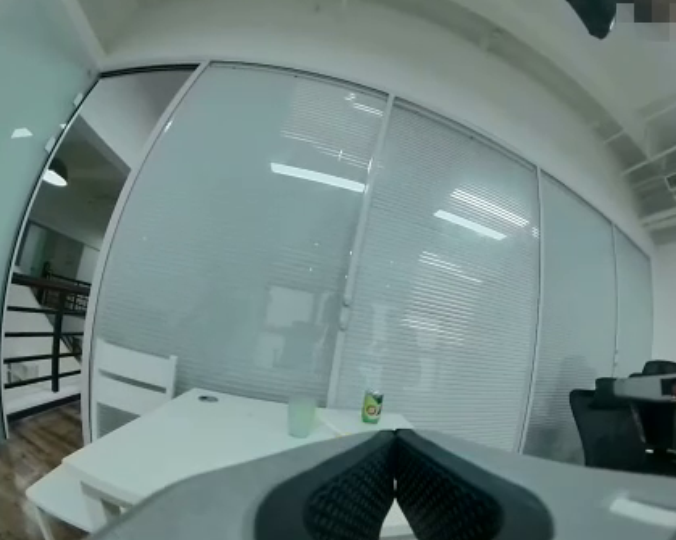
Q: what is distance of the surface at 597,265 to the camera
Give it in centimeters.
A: 122.7
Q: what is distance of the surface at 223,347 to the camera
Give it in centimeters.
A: 93.7
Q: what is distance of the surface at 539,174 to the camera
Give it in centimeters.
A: 130.5
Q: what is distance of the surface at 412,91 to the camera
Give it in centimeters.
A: 131.0
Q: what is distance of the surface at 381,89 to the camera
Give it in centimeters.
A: 127.9
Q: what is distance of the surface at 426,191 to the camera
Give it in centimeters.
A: 117.6
